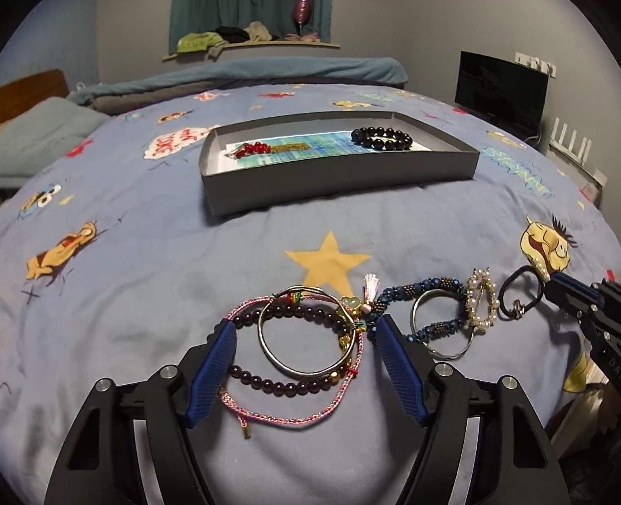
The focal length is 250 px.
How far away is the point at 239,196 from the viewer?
0.18 metres

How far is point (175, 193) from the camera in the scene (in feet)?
0.73

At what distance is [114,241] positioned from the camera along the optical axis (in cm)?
15.9

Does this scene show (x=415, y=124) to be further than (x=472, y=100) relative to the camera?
No

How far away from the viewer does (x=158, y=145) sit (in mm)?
344

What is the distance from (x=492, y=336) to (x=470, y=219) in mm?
105

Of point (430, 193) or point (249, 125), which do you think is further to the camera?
point (249, 125)

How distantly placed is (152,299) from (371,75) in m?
1.39

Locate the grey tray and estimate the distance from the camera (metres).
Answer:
[338,174], 0.193 metres

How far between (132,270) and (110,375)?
2.84 inches

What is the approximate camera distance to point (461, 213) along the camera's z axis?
18.9 cm

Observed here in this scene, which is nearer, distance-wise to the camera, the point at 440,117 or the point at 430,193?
the point at 430,193

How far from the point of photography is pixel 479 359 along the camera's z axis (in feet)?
0.37

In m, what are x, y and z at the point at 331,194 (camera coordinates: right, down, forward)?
(0.017, -0.049, 0.204)

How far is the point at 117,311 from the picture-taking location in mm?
107

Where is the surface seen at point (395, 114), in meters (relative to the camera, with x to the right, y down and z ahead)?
(0.143, -0.233, 0.352)

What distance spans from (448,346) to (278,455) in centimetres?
10.9

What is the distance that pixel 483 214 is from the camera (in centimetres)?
18.9
